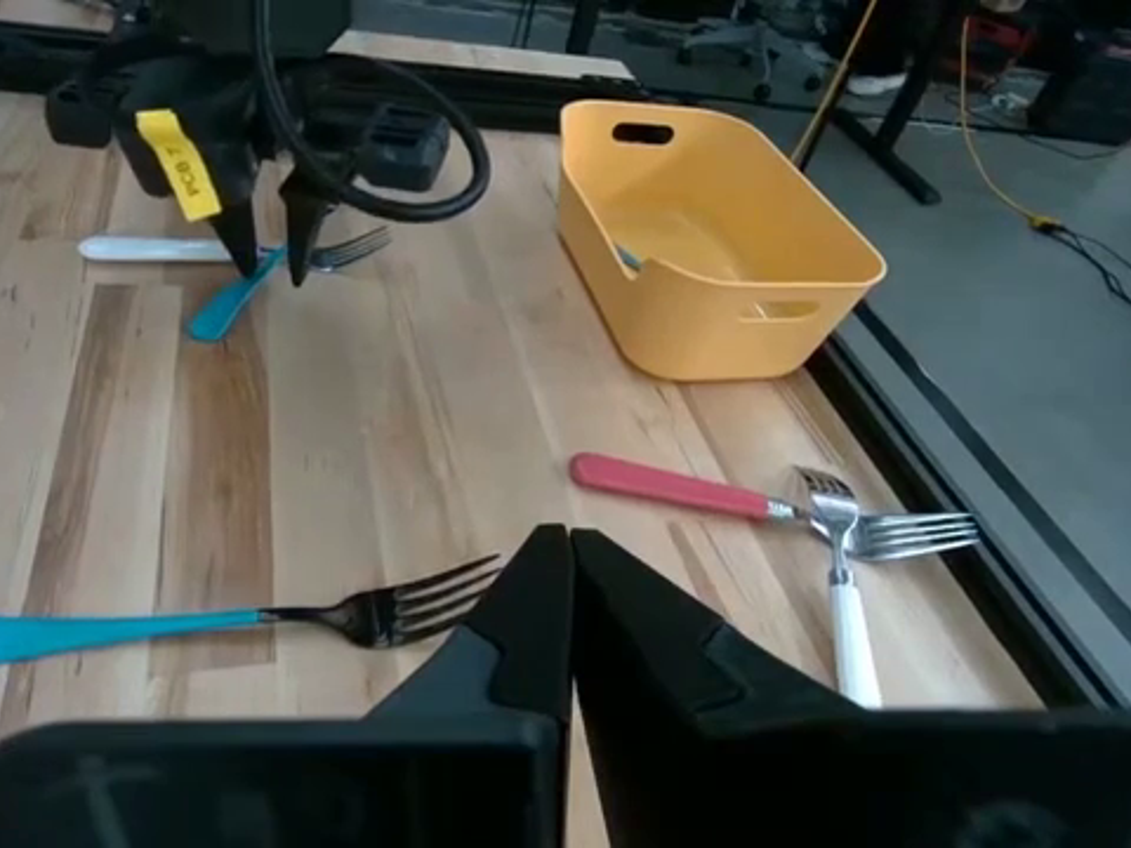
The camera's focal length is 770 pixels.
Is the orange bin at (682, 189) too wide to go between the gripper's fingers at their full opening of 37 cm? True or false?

False

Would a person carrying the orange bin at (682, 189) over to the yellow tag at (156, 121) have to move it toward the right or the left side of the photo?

left

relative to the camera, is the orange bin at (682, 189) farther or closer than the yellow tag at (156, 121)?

farther

